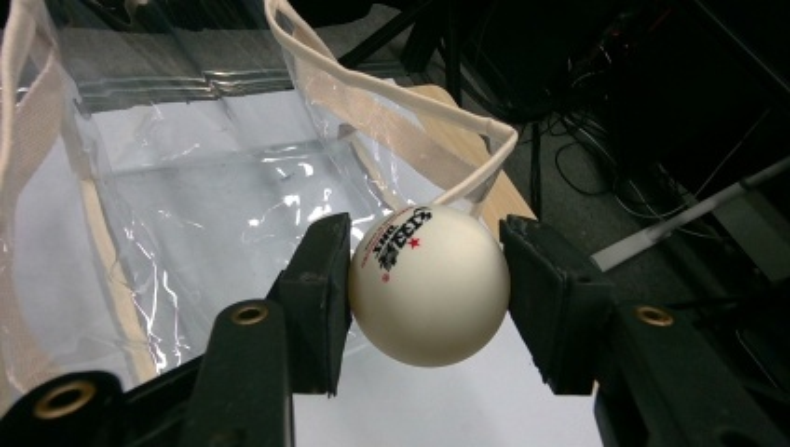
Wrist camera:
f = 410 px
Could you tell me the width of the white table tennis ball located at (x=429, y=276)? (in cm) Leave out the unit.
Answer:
3.6
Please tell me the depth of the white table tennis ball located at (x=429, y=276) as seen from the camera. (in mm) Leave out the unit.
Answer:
85
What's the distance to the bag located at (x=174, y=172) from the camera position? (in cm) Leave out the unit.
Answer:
35.4
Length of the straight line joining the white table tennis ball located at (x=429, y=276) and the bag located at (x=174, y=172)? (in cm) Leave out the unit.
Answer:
34.0
